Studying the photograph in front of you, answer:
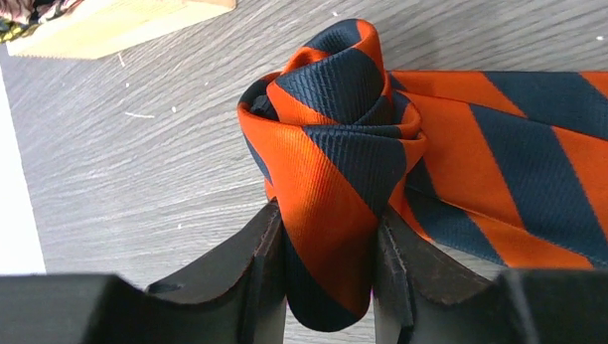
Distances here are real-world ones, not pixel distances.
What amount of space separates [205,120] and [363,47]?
0.150 metres

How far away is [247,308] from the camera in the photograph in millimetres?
87

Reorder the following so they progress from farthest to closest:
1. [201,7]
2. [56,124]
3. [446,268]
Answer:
[56,124] → [201,7] → [446,268]

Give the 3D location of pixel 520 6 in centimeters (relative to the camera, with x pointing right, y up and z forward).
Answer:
(6.7, 5.1, 12.6)

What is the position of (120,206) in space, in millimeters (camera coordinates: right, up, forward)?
(-134, -25, 327)

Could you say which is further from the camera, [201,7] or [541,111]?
[201,7]

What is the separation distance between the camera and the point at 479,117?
0.431ft

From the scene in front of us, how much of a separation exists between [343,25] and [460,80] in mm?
43

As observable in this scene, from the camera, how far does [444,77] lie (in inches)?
5.54

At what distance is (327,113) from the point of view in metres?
0.108

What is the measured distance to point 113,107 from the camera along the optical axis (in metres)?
0.311

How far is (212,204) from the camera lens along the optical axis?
0.251 m

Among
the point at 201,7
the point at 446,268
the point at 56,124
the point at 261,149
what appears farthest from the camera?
the point at 56,124

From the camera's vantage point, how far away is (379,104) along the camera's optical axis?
0.113 metres

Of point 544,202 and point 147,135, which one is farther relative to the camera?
point 147,135

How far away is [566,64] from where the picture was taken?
120mm

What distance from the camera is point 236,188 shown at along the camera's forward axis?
233 millimetres

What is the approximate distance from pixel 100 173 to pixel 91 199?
0.103ft

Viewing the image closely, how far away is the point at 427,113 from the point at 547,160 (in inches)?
1.58

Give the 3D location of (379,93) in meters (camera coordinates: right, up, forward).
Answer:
(0.020, 0.021, 0.114)

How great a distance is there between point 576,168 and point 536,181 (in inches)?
0.44

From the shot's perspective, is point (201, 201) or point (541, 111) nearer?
point (541, 111)

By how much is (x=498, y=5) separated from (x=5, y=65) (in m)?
0.485
